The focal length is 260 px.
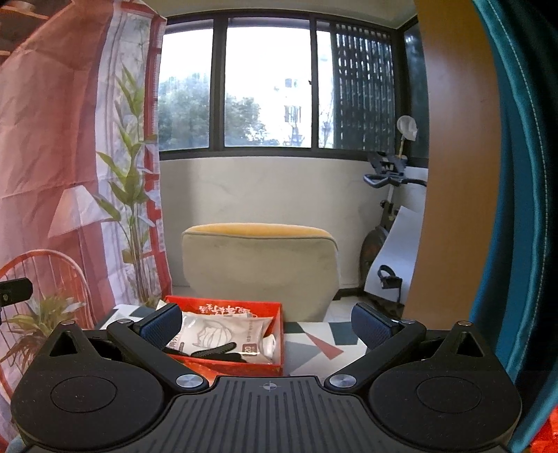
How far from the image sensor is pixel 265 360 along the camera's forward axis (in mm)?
498

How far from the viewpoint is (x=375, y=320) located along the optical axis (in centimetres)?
10.5

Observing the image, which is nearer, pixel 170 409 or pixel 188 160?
pixel 170 409

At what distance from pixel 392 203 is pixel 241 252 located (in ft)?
3.987

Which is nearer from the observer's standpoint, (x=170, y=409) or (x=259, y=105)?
(x=170, y=409)

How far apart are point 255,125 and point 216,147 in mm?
343

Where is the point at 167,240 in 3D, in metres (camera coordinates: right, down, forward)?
(-0.776, -0.029, 1.957)

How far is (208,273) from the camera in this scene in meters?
0.714

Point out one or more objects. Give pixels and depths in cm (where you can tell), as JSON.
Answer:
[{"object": "small white tube", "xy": [270, 344], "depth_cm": 54.8}, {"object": "teal curtain", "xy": [515, 208]}]

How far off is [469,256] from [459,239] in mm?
56

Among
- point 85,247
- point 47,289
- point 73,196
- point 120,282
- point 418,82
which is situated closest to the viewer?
point 47,289

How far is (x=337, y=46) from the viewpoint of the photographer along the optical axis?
65.08 inches

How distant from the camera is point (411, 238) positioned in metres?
1.316

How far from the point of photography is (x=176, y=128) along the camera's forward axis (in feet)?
6.031

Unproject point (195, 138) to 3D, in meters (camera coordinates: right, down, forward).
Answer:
(-0.555, -0.824, 1.869)

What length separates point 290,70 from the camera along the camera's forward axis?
171.3 centimetres

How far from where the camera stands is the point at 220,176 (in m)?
1.827

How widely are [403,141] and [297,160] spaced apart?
883 millimetres
